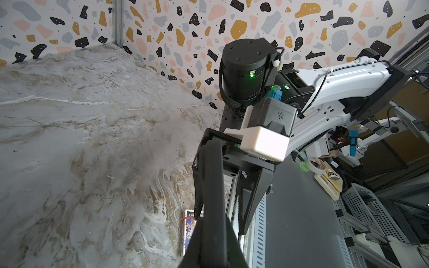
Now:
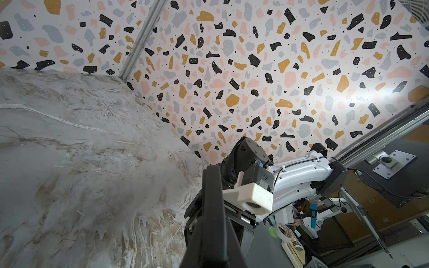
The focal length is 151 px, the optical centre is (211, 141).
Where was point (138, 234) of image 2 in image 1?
[165, 186]
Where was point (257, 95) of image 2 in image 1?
[268, 10]
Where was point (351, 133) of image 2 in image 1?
[415, 22]
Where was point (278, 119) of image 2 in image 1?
[301, 35]
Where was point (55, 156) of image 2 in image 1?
[76, 134]
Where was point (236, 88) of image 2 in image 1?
[241, 10]
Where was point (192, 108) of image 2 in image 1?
[195, 55]
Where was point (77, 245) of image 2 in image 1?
[114, 201]
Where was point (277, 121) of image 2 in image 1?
[299, 39]
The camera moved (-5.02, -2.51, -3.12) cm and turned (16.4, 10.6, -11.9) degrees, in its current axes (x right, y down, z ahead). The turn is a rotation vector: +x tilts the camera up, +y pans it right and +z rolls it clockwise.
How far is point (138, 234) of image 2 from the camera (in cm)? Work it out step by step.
Same point in image 1: (165, 186)
Lens distortion: small, but non-square pixels can throw off triangulation
Depth by eye ≈ 36.0 cm
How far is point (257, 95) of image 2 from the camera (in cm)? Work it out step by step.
Same point in image 1: (268, 10)
Lens distortion: small, but non-square pixels can throw off triangulation
Depth by eye ≈ 70.5 cm
